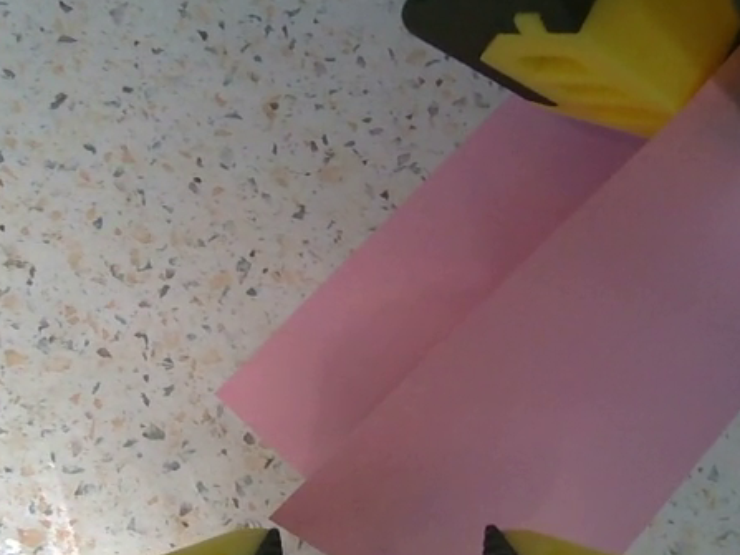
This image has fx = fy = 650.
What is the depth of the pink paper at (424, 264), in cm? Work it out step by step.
Actual size ~ 2.8 cm
Opposite edges: (384, 223), (469, 309)
Size in pixels = sqrt((469 - 384)**2 + (309 - 223)**2) = 121 px
Distance = focal length * actual size / size in pixels = 650 * 2.8 / 121 = 15.0 cm
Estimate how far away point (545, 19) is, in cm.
7.3
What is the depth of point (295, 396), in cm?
14.6
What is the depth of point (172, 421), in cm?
14.2
